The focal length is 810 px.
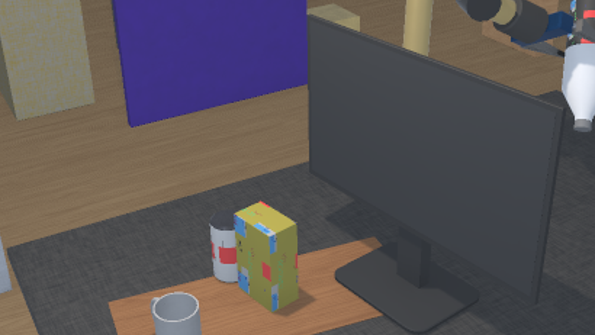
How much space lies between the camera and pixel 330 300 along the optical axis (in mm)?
1446

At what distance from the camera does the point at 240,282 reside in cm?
146.8

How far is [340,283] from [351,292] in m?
0.031

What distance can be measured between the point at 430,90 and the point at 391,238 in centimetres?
44.1

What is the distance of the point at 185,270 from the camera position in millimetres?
1531

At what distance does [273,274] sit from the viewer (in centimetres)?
138.1

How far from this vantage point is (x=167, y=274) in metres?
1.520

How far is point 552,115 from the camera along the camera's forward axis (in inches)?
43.09

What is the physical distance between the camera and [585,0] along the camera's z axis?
1585 millimetres

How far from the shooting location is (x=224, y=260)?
4.807 ft

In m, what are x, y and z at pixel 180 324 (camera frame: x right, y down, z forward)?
(-0.181, 0.242, 1.258)

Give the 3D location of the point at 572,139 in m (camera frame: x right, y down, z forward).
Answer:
(0.647, -0.066, 1.960)

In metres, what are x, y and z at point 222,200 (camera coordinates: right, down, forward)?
(-0.161, 0.072, 1.746)

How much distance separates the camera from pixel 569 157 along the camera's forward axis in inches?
74.28
